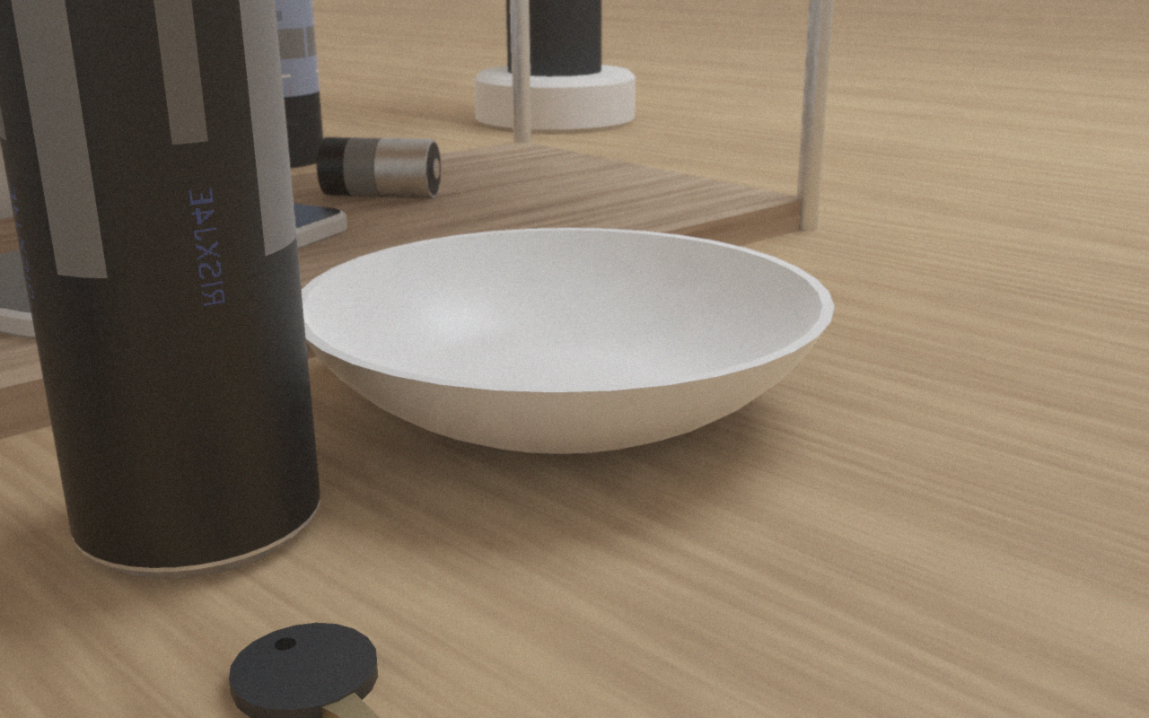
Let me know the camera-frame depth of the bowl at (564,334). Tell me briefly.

It's 361 mm away.

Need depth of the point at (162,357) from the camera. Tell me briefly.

Roughly 215 mm.

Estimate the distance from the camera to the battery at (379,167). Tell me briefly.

Its depth is about 497 mm.

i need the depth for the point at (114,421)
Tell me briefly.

Estimated at 219 mm.

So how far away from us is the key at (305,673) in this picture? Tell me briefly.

Maybe 200 mm.

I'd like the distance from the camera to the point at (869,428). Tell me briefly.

About 305 mm from the camera.

